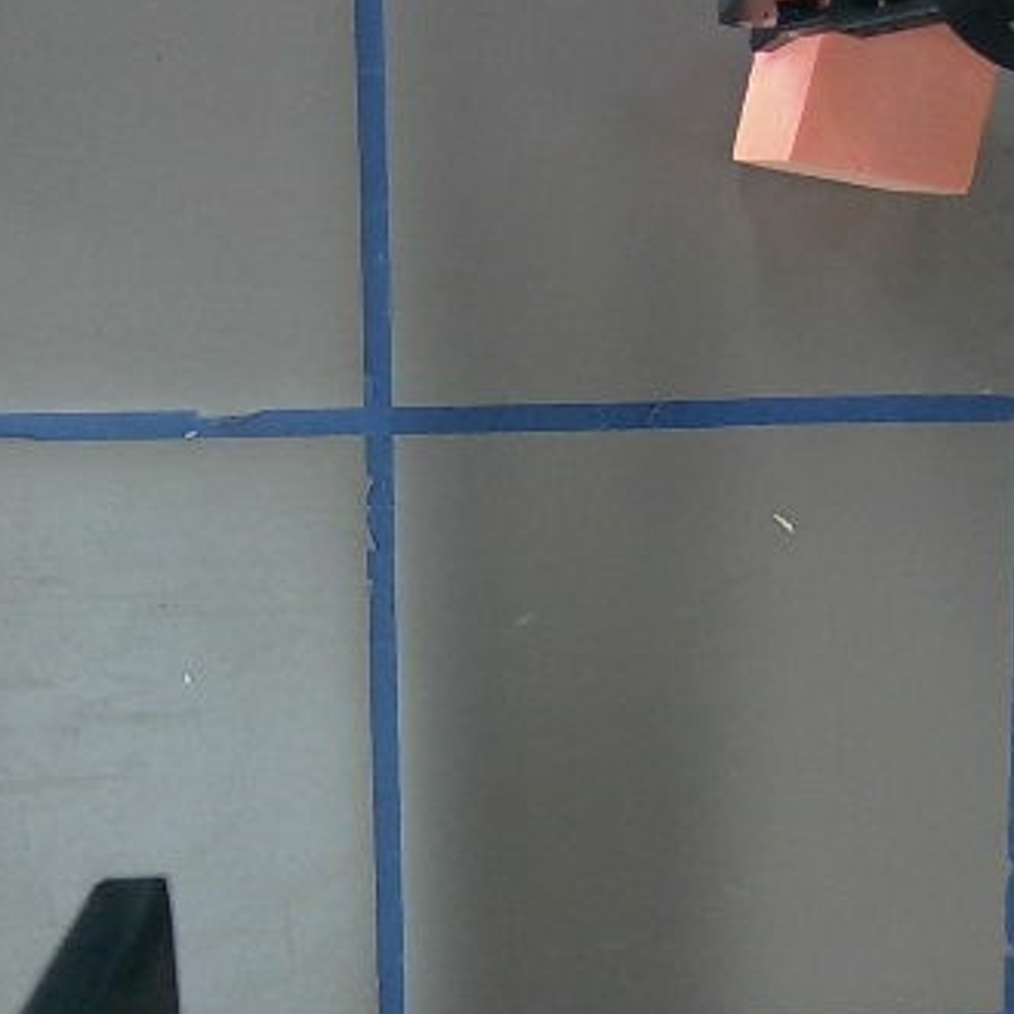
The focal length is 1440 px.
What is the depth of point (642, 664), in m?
0.53
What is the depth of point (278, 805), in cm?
53.0
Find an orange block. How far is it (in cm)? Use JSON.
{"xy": [886, 109], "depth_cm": 45.1}
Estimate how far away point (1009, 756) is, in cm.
54.4
